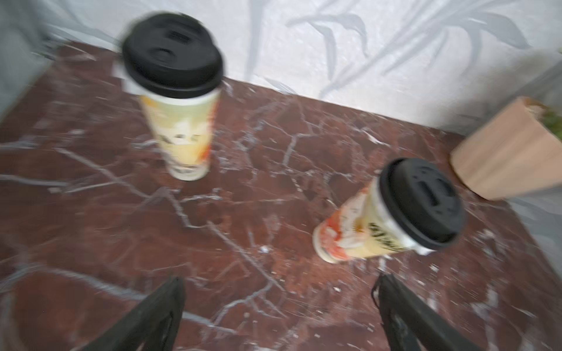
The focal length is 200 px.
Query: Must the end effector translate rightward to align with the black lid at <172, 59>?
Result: no
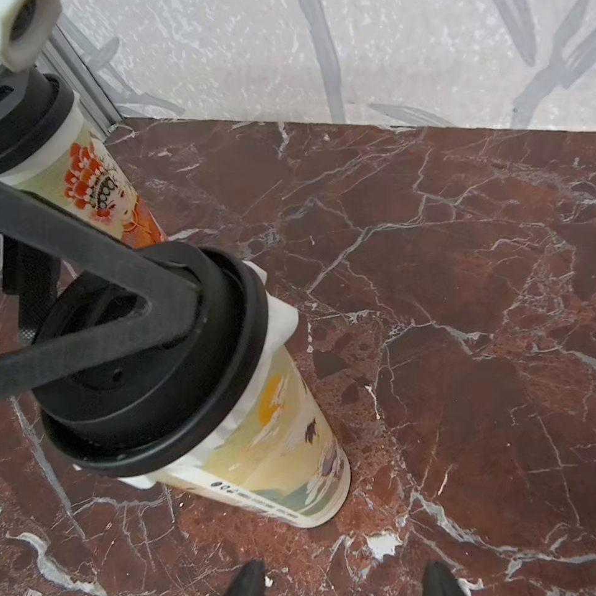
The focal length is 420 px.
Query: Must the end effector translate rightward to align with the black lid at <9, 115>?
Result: no
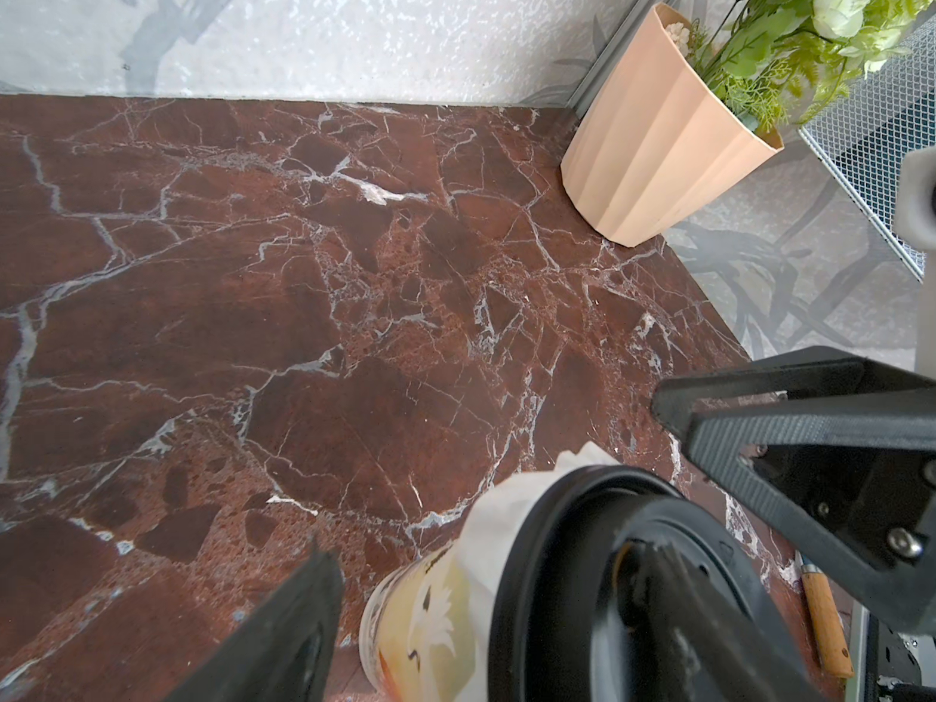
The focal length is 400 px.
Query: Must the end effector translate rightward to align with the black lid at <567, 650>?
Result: yes
